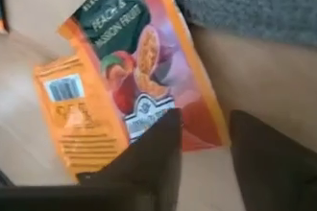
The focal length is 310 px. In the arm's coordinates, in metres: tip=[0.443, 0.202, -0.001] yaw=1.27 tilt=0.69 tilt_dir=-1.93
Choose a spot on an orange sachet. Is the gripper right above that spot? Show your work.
Orange sachet: at (139, 72)
Where the gripper would land: (211, 121)
Offset right in the picture ≈ -0.034 m
Offset up in the picture ≈ 0.011 m
Picture right, in the arm's axes = (cos(yaw), sin(yaw)) = (cos(1.27), sin(1.27)) = (0.296, 0.955)
Picture up, in the arm's axes = (-sin(yaw), cos(yaw)) = (-0.955, 0.296)
Move = offset right × picture right + offset up × picture up = -0.034 × (0.296, 0.955) + 0.011 × (-0.955, 0.296) = (-0.021, -0.029) m
Target = tip + move = (0.443, 0.202) + (-0.021, -0.029) = (0.422, 0.173) m
Distance to move = √((-0.021)² + (-0.029)²) = 0.036 m
Lined up (within 0.02 m)? 0.036 ≥ 0.02, so no
